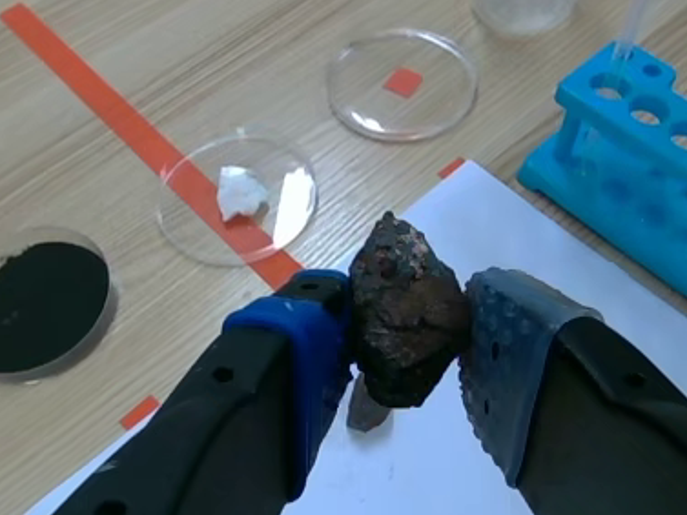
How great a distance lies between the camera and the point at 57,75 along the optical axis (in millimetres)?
470

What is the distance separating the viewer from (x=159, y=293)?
1.224 feet

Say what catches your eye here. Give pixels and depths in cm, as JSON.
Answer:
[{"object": "dark brown mineral", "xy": [405, 332], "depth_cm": 14.1}]

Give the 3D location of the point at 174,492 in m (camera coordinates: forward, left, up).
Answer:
(0.078, 0.019, -0.026)

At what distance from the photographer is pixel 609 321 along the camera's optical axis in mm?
351

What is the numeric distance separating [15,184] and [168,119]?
0.319 feet

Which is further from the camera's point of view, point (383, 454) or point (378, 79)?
point (378, 79)

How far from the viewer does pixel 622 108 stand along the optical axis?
0.331 meters

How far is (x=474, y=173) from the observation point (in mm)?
407

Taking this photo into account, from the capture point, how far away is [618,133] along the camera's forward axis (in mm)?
330

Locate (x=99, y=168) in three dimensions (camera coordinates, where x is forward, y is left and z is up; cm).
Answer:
(42.4, 14.3, 5.2)

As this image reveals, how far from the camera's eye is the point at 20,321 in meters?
0.366

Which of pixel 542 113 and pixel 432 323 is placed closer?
pixel 432 323

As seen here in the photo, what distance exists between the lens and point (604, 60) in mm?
350

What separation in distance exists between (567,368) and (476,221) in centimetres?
28.4

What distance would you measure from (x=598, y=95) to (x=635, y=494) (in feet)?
0.906

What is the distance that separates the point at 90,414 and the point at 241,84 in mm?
225

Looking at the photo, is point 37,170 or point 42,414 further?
point 37,170
